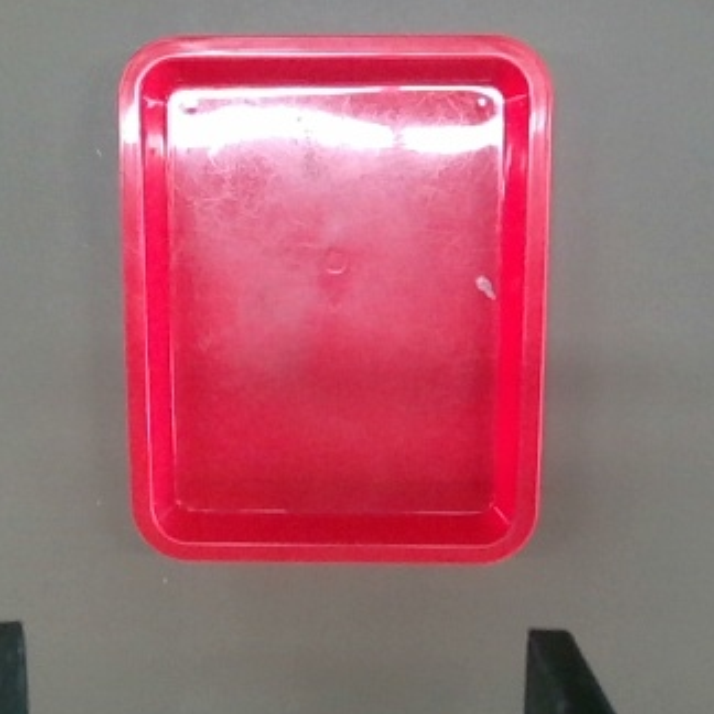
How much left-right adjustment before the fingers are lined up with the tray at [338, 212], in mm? Right: 13 mm
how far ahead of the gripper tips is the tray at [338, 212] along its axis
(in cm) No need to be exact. 41 cm
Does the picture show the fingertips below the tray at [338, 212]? Yes
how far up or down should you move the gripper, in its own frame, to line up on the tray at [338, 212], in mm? Up: 94 mm
